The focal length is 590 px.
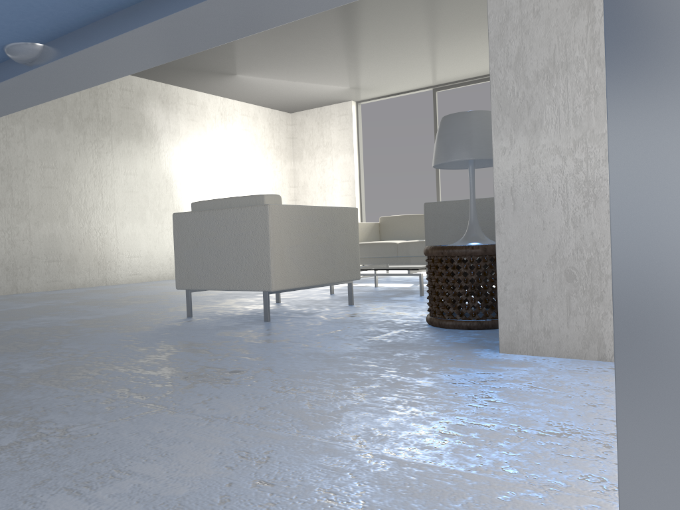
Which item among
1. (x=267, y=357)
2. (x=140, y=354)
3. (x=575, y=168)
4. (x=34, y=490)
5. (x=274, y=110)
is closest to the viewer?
(x=34, y=490)

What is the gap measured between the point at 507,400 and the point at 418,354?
610 millimetres

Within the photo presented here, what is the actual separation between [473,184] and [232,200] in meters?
1.28

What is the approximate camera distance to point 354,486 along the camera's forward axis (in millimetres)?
933

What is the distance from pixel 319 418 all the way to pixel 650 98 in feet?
3.24

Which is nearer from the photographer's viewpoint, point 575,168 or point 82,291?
point 575,168

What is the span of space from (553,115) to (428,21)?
4.34m

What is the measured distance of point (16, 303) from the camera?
189 inches

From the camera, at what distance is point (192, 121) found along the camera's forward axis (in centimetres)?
785

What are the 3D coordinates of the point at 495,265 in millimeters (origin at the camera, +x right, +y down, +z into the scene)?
(645, 43, 2449)

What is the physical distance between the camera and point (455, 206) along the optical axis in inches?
126

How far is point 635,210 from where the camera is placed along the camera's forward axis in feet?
1.73

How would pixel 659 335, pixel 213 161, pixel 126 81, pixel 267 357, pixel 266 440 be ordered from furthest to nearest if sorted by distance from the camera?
pixel 213 161 > pixel 126 81 > pixel 267 357 > pixel 266 440 > pixel 659 335

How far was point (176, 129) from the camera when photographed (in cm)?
763

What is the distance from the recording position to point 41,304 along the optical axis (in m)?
4.58

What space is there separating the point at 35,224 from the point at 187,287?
3678 mm

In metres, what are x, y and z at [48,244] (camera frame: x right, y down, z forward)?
(-3.09, -0.11, 6.23)

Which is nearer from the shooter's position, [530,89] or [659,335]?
[659,335]

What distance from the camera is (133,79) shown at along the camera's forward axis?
7.12 metres

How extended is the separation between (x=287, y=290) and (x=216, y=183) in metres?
5.40

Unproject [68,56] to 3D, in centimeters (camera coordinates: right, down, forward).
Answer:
(-46, -33, 99)

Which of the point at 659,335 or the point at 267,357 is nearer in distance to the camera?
the point at 659,335

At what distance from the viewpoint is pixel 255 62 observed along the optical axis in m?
6.78
